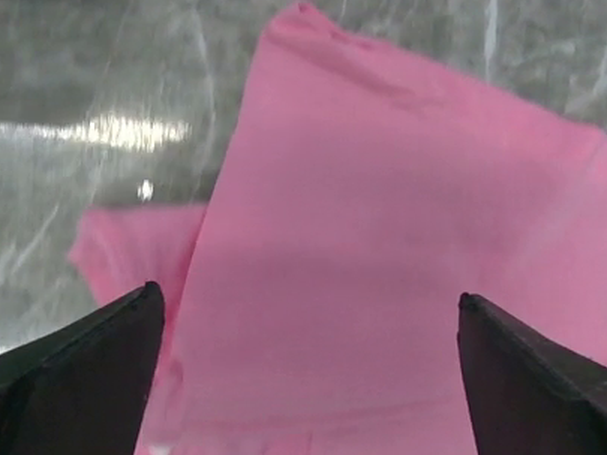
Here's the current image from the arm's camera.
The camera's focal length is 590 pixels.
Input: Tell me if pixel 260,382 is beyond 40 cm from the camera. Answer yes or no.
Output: no
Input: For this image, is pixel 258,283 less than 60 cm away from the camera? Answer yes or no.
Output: yes
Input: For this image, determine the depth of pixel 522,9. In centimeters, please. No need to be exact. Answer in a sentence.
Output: The depth is 26 cm.
